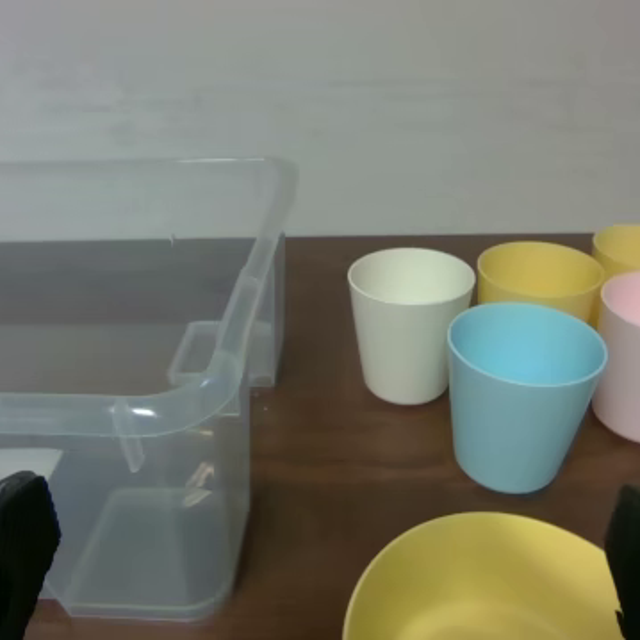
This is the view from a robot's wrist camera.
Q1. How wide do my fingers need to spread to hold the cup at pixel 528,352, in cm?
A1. Approx. 6.4 centimeters

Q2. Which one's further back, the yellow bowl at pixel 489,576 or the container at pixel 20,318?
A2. The container

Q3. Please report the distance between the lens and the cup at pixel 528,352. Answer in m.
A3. Approx. 0.320 meters

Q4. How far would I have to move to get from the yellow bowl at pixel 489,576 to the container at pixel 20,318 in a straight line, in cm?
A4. Approx. 39.7 centimeters

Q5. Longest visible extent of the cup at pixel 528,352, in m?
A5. Approx. 0.099 meters

